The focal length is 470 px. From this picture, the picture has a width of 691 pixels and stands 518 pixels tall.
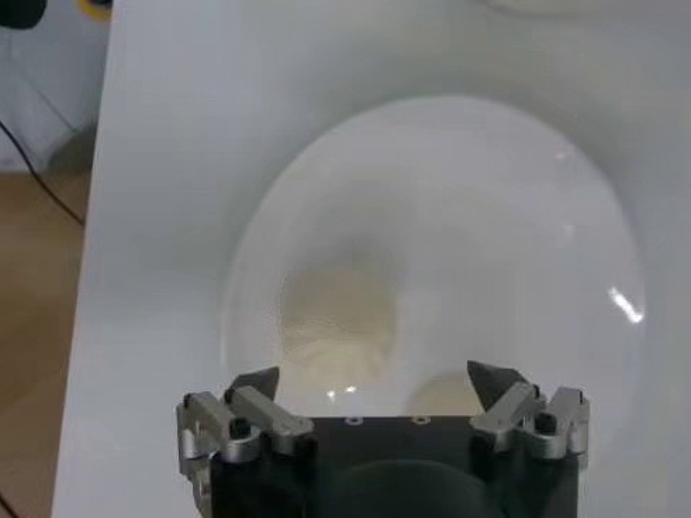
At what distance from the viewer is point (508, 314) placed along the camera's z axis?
1.141 ft

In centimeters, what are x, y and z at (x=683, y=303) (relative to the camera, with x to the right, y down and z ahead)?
(28.8, 3.8, 38.5)

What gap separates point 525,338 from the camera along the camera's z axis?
351 millimetres

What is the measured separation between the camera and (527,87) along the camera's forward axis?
0.34 metres

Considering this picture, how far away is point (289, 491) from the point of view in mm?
131

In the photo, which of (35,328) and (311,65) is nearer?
(311,65)

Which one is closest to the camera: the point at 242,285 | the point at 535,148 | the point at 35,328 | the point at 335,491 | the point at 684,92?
the point at 335,491

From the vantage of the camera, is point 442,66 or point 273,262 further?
point 442,66

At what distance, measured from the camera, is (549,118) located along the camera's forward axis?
13.79 inches

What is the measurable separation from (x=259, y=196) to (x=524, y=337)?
223 millimetres

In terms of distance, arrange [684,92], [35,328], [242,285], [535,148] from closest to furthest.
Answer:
[242,285], [535,148], [684,92], [35,328]

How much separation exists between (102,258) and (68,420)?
105 millimetres

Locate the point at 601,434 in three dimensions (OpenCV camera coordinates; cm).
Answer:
(20.1, 13.7, 35.4)

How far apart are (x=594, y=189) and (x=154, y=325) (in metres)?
0.32

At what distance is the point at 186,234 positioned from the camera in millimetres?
302

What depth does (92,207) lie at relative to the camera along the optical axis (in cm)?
29.0

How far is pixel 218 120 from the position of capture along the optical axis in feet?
0.99

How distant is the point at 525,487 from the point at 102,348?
0.867 ft

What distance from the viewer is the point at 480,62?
337 millimetres

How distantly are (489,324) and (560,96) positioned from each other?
7.18 inches

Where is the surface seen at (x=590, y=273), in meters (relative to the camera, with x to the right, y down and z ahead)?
(0.186, 0.011, 0.346)

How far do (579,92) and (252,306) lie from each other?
0.29m

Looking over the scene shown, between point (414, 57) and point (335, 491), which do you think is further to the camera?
point (414, 57)
